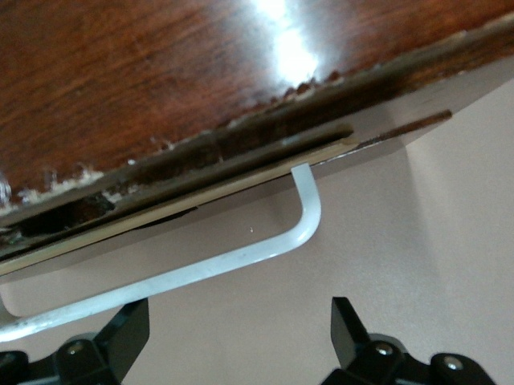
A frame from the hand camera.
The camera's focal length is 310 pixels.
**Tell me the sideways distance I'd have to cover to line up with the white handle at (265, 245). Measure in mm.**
13 mm to the right

